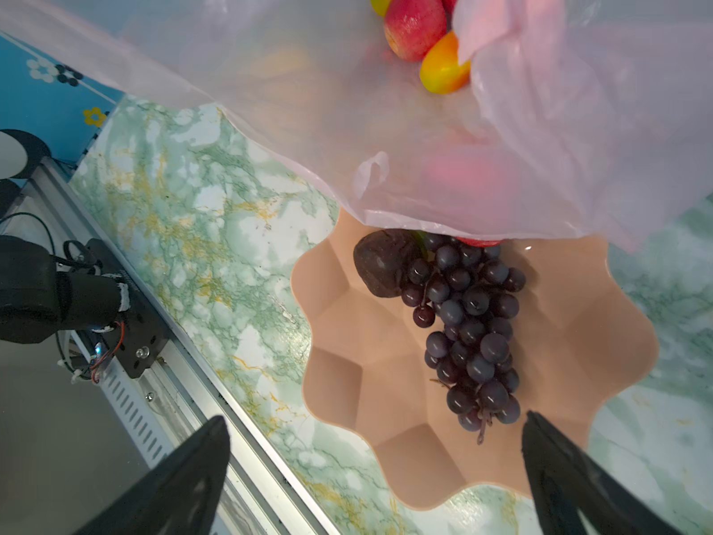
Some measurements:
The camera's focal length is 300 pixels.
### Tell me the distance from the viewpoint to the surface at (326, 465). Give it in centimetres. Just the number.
29.5

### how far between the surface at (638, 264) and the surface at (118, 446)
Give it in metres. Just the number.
0.574

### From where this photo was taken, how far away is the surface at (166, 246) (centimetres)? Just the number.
40.7

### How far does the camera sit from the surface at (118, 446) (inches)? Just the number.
15.1

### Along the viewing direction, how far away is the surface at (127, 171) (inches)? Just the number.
17.9

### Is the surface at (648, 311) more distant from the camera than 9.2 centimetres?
yes

